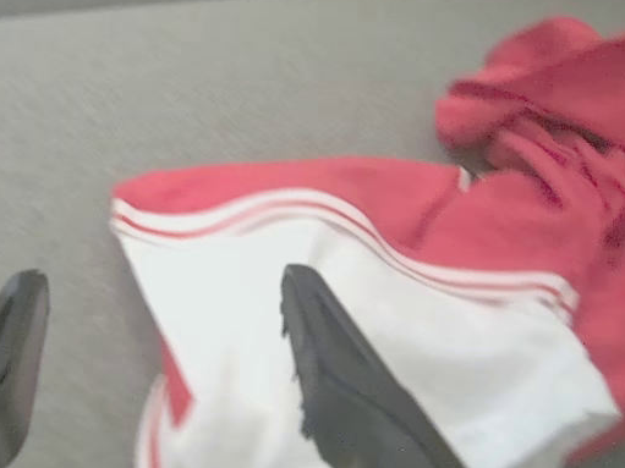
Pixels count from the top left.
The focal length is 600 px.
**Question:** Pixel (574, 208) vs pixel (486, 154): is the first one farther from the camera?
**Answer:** no

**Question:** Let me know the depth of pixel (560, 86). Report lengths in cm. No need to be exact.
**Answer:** 28 centimeters

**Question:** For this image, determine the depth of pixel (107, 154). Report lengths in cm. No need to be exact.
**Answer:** 26 centimeters

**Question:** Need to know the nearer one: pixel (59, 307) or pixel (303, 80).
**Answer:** pixel (59, 307)

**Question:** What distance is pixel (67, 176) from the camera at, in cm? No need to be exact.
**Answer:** 25 centimeters

